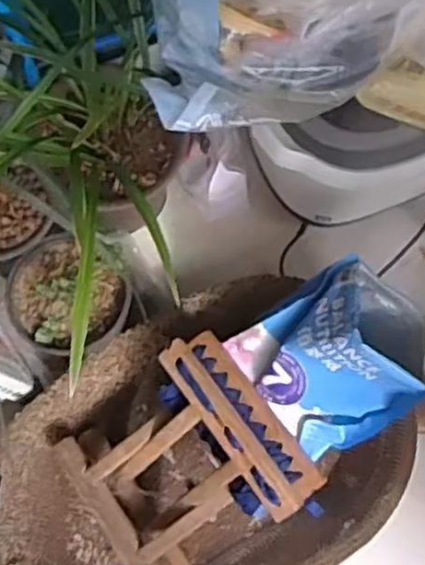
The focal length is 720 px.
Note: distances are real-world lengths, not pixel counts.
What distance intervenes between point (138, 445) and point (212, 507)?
4.64 inches

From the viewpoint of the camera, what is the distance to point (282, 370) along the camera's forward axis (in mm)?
871

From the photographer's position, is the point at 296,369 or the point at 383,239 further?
the point at 383,239

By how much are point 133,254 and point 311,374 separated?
0.345 meters

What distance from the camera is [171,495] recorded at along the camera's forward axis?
3.186 ft

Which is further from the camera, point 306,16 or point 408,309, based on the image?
point 408,309

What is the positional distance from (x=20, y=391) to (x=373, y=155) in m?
0.563

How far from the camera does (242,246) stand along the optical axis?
1132 mm

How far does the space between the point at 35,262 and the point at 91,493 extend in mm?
311

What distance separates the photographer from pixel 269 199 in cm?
112.1

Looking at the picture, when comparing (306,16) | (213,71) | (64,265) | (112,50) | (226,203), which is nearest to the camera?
(306,16)

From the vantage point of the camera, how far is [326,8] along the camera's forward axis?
46.2cm

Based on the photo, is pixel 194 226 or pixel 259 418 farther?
pixel 194 226

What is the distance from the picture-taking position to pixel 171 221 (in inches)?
44.41

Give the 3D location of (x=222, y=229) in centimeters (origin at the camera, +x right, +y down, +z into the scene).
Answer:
(1.6, -8.4, 113.0)

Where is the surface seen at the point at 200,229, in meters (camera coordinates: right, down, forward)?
(-0.019, -0.084, 1.130)

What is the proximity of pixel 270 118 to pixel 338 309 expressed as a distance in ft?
1.073

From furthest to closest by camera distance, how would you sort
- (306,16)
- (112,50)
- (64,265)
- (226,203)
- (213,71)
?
(226,203) > (64,265) > (112,50) > (213,71) > (306,16)

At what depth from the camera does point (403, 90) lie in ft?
2.689

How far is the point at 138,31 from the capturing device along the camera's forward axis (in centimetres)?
79.1

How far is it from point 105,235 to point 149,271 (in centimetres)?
9.2

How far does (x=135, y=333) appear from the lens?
3.245 feet

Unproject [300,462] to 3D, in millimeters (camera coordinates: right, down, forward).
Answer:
(105, 217, 873)
